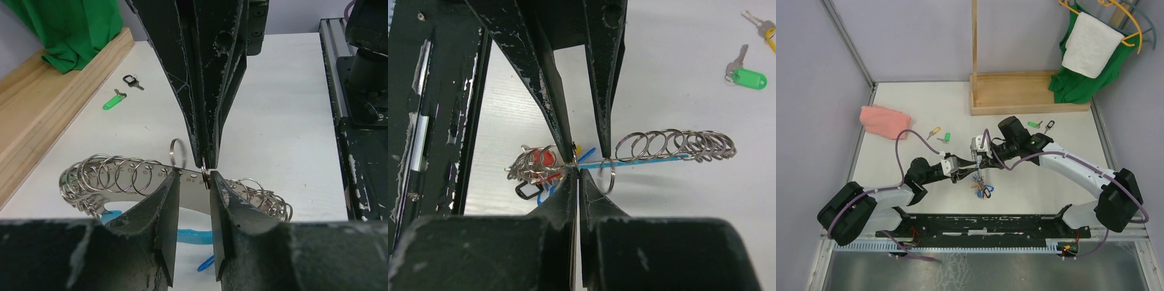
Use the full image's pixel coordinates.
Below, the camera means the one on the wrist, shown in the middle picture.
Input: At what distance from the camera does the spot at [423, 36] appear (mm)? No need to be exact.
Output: 301
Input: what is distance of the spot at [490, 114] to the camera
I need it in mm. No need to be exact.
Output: 301
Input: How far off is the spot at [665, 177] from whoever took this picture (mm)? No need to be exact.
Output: 302
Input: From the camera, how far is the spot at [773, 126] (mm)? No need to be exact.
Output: 313
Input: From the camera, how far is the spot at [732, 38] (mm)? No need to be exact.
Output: 322
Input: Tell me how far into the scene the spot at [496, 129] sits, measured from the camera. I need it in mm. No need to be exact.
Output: 300
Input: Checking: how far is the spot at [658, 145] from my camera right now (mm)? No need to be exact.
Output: 305
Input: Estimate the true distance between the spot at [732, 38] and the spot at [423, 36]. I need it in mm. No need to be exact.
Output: 412
